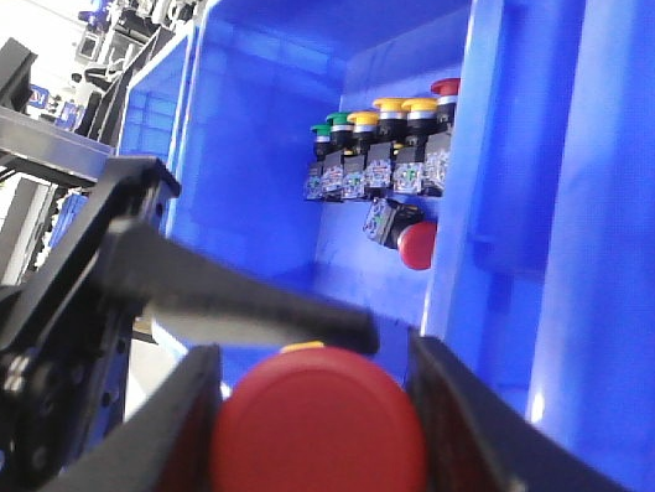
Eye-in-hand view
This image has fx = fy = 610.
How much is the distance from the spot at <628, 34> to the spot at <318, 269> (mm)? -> 478
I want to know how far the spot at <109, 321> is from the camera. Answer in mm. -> 200
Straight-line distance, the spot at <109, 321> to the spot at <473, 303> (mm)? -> 123
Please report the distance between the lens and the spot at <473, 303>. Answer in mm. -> 215
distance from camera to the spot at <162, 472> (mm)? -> 76
